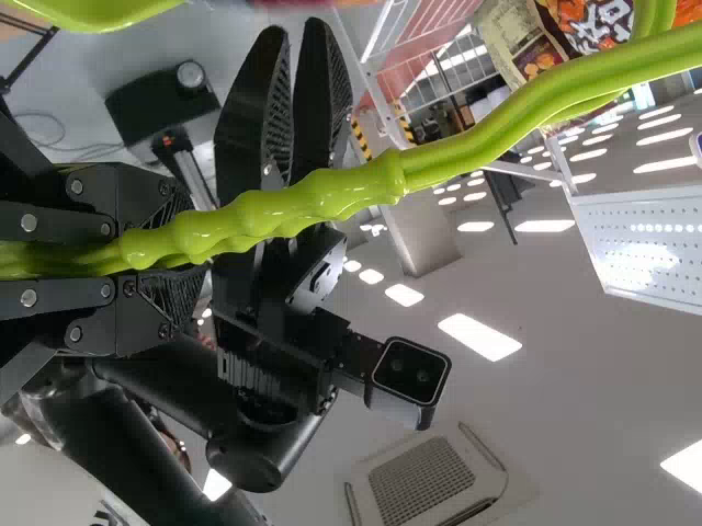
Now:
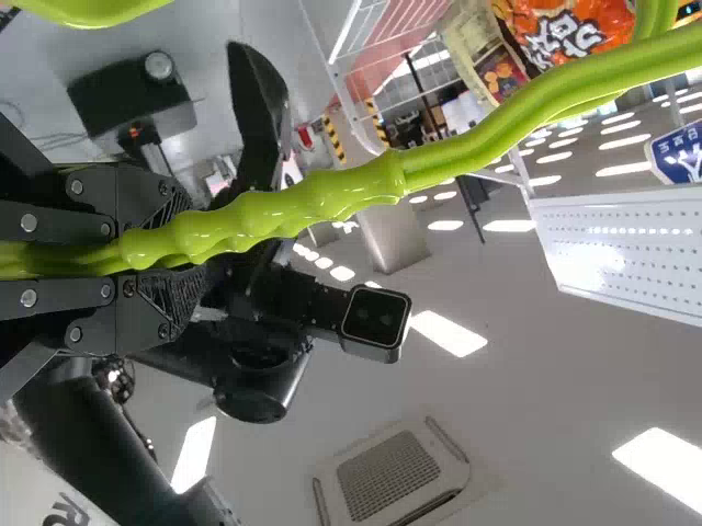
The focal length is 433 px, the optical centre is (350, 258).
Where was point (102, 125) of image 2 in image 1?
[137, 135]
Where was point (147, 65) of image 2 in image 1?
[179, 74]
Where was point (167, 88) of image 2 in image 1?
[197, 96]
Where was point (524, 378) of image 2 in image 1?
[562, 383]
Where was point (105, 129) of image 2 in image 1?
[141, 139]
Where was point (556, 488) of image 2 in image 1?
[599, 499]
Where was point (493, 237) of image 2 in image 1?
[524, 237]
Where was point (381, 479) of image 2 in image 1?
[414, 485]
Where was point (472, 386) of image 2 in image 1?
[506, 391]
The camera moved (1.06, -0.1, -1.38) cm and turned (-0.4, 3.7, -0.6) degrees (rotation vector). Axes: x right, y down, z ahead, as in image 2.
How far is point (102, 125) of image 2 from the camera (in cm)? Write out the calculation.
Match in image 1: (137, 135)
Lens distortion: small
Corrected for the turn = (137, 135) rotated by (0.4, -3.7, 0.6) degrees = (102, 125)
Shift in x = 102 - 102 = 0 px, too small to triangulate
Estimated depth ≈ 224.3 cm
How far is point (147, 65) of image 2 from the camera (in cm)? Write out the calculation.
Match in image 1: (179, 74)
Lens distortion: small
Corrected for the turn = (179, 74) rotated by (0.4, -3.7, 0.6) degrees = (147, 63)
Shift in y = 63 - 65 = -2 px, too small to triangulate
Estimated depth ≈ 224.4 cm
